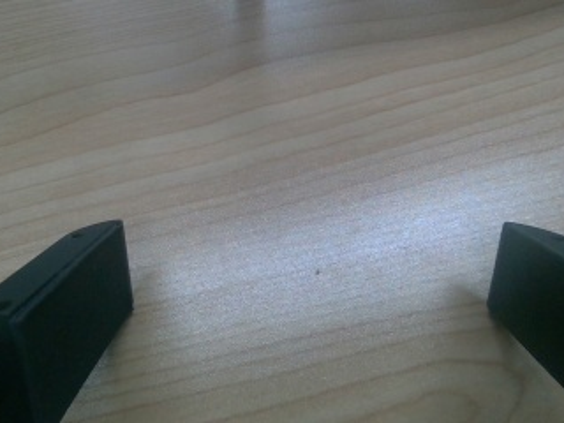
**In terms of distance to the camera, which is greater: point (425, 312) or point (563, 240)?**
point (425, 312)

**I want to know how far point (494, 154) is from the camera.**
approx. 12.1cm

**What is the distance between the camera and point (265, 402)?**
approx. 8.8cm

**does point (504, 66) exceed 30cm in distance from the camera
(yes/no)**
no

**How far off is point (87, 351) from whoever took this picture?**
approx. 6.9cm

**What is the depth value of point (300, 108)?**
approx. 12.7cm

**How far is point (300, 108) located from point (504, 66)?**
approx. 7.7cm

